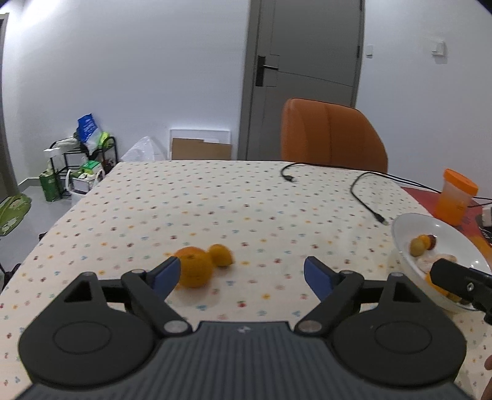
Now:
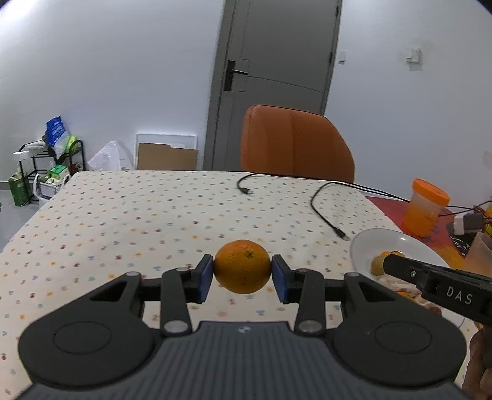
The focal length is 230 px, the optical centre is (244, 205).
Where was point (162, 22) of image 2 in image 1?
[189, 20]
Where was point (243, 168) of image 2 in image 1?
[284, 158]
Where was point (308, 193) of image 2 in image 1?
[347, 182]
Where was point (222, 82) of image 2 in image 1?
[253, 78]
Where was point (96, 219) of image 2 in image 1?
[146, 203]
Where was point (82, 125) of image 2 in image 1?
[114, 121]
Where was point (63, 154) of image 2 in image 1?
[96, 150]
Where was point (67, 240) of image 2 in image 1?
[117, 223]
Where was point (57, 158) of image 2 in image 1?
[89, 154]
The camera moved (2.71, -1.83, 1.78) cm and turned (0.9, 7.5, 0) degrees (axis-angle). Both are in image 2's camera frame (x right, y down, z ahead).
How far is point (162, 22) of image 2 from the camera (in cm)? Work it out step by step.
In image 1: (189, 20)
Lens distortion: too large to triangulate
Estimated depth ≈ 111.1 cm
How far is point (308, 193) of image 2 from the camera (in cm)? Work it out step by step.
In image 1: (347, 182)
Lens distortion: too large to triangulate
Estimated depth ≈ 47.7 cm
